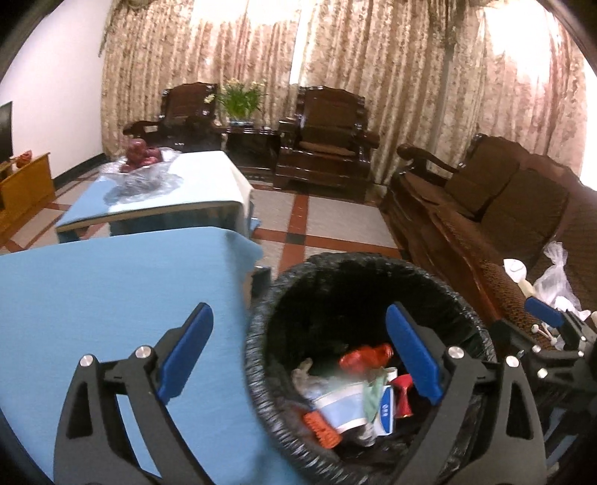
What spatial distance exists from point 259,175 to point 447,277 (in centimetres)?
176.9

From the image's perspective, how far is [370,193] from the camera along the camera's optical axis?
7.153 feet

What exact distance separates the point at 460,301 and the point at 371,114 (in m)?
2.511

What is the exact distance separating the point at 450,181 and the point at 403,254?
0.827 m

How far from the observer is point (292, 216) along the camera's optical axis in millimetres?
1574

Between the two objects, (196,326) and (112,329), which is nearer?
(196,326)

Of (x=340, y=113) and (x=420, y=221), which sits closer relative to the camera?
(x=420, y=221)

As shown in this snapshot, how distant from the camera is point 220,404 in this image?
0.176 meters

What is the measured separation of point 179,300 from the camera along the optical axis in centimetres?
27.6

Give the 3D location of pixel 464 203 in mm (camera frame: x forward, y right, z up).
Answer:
(1288, 1149, 286)

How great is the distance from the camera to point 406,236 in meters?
1.300

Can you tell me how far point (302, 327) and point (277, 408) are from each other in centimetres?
18.5

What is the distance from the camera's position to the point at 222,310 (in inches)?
10.92

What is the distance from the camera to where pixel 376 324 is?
0.384 m

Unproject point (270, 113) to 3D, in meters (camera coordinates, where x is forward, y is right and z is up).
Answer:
(2.262, -0.335, 1.478)

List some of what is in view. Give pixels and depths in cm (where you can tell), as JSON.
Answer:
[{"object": "black plastic bag", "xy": [258, 324], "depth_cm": 23.2}, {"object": "blue-cloth worktop", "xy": [93, 298]}]

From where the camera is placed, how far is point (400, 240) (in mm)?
1420

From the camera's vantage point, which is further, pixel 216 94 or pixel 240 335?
pixel 216 94
